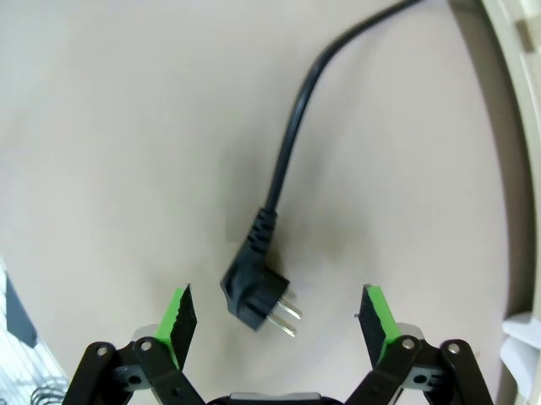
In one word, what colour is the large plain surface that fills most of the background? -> Beige
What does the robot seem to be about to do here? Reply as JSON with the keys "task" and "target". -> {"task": "reaching to grasp", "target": "black power plug"}
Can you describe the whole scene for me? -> A black power plug with metal prongs is in the middle of the view, its cord curving up and out of the top of the picture against a plain, pale background. Two black gripper fingers with green pads reach in from the bottom, open on either side below the plug. Parts of some white objects show at the left and right edges.
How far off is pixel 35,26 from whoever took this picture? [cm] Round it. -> 15
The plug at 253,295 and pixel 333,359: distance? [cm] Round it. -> 10
